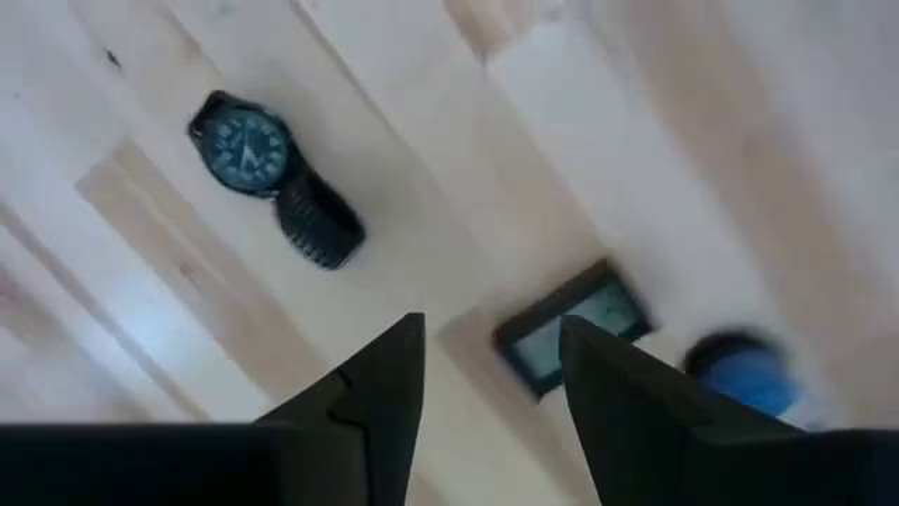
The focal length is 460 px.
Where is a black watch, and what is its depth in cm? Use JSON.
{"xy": [242, 138], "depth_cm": 17.7}
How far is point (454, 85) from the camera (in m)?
0.181
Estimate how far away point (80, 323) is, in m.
0.226
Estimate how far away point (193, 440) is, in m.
0.035
